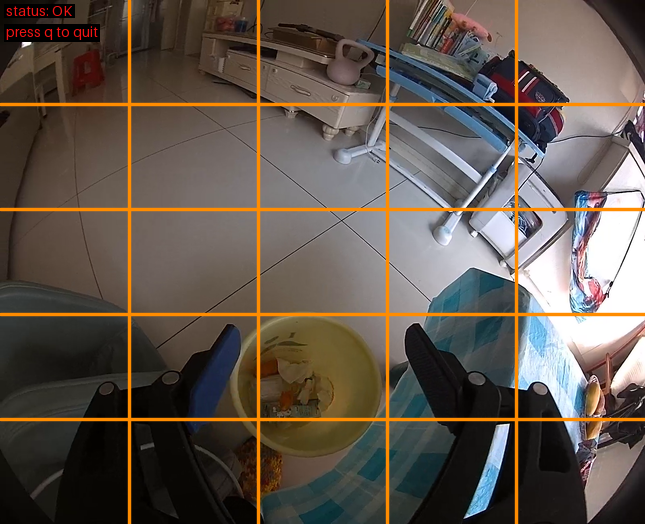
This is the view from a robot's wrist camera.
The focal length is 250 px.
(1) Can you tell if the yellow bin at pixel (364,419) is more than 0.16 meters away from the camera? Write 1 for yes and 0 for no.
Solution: 1
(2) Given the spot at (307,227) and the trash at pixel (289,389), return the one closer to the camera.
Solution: trash at pixel (289,389)
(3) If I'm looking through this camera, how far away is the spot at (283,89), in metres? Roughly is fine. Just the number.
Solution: 1.15
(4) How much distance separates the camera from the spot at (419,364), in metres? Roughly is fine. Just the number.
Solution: 0.09
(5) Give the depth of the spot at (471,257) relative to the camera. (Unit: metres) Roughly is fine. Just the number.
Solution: 0.99
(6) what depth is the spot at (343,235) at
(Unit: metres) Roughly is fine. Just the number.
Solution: 0.84
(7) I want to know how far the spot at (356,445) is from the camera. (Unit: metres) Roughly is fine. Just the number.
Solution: 0.34
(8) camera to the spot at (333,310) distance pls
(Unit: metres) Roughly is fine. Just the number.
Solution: 0.67
